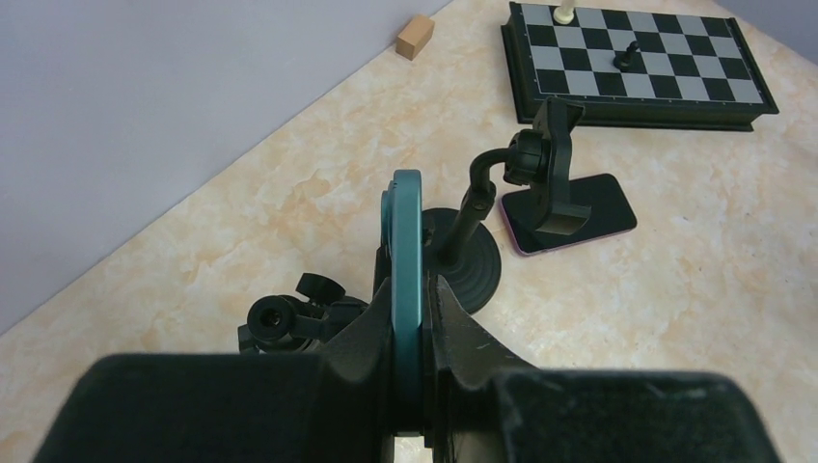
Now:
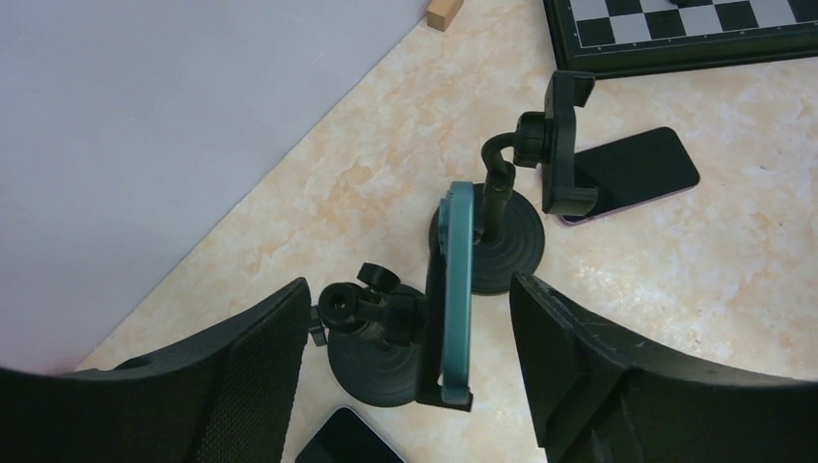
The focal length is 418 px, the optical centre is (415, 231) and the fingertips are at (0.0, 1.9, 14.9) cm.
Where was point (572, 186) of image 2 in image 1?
[568, 202]
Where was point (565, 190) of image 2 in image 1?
[561, 206]
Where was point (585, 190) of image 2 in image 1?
[579, 208]
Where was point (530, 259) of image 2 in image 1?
[487, 286]
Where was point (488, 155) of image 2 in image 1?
[477, 171]
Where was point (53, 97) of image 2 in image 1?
out of view
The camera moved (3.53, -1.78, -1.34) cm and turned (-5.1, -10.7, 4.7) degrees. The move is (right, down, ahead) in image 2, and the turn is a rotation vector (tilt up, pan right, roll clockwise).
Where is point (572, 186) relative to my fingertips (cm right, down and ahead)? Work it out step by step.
In image 1: (568, 202)
Lens distortion: small
Without the rotation = (568, 202) rotated by (5.1, 10.7, -4.7) degrees = (662, 142)
Parallax in x = 662 - 572 = 90 px
Pixels from centre = 662 - 415 = 247 px
Depth = (focal length * move right - pixels from centre * move ahead) / parallax = (418 * 3.53 - 247 * (-1.34)) / 90 = (1475.54 - (-330.98)) / 90 = 1806.52 / 90 = 20.1 cm
Right of the camera = (x - centre x) * depth / focal length = (572 - 415) * 20.1 / 418 = 7.5 cm
Down from the camera = (y - centre y) * depth / focal length = (186 - 231) * 20.1 / 418 = -2.2 cm
From the fingertips = (right, down, depth) - fingertips = (7.5, -2.2, 20.1) - (0.0, 1.9, 14.9) = (7.5, -4.1, 5.2) cm
Is that point where the fingertips would close? no
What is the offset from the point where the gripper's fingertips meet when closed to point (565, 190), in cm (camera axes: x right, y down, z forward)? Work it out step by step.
In image 1: (561, 206)
Lens distortion: small
Without the rotation = (561, 206) rotated by (5.1, 10.7, -4.7) degrees = (654, 148)
Parallax in x = 654 - 565 = 89 px
Pixels from centre = 654 - 415 = 239 px
Depth = (focal length * move right - pixels from centre * move ahead) / parallax = (418 * 3.53 - 239 * (-1.34)) / 89 = (1475.54 - (-320.26)) / 89 = 1795.8 / 89 = 20.2 cm
Right of the camera = (x - centre x) * depth / focal length = (565 - 415) * 20.2 / 418 = 7.2 cm
Down from the camera = (y - centre y) * depth / focal length = (190 - 231) * 20.2 / 418 = -2.0 cm
From the fingertips = (right, down, depth) - fingertips = (7.2, -2.0, 20.2) - (0.0, 1.9, 14.9) = (7.2, -3.9, 5.3) cm
Is that point where the fingertips would close? no
